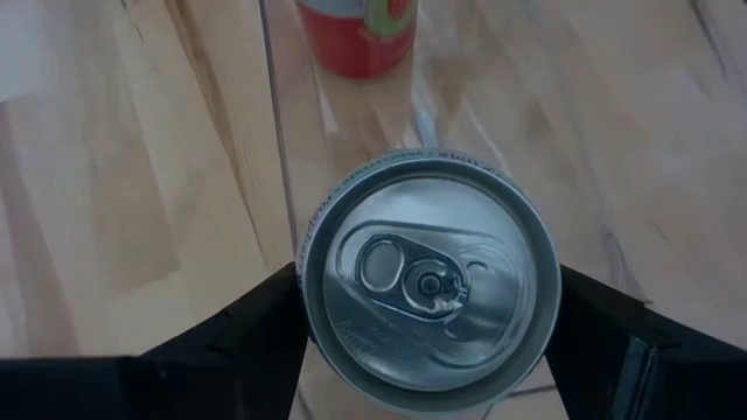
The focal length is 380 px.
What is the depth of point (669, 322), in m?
0.068
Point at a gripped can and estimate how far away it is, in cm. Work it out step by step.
Location: (428, 268)
Edges: (307, 315), (553, 245)
Apparent span = √((553 - 307)² + (315 - 245)²) = 256 px
True span ≈ 5.6 cm
Depth = focal length × true span / apparent span = 380 × 5.6 / 256 = 8.3 cm
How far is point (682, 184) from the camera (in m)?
0.205
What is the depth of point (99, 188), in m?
0.226
